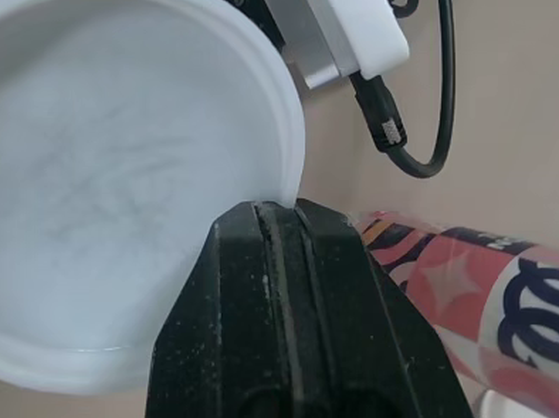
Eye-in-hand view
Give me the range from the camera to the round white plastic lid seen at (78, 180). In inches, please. 4.0 inches
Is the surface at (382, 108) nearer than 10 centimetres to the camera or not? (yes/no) no
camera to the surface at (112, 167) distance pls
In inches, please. 4.0 inches
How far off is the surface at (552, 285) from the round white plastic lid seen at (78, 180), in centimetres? 19.9 centimetres
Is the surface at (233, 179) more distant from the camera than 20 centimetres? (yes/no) no
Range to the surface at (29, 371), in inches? 3.6 inches
